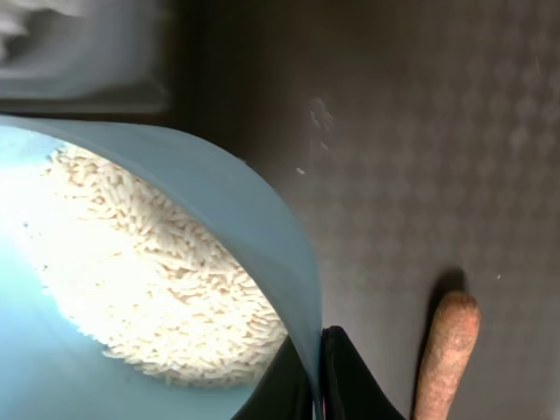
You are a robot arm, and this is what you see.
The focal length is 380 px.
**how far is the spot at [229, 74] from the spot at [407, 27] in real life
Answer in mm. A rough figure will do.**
approximately 97 mm

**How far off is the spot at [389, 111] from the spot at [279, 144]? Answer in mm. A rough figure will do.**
approximately 63 mm

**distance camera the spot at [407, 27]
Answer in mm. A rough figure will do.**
approximately 194 mm

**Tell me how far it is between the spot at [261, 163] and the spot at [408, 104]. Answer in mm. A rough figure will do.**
approximately 87 mm

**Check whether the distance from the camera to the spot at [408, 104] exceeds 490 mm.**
no

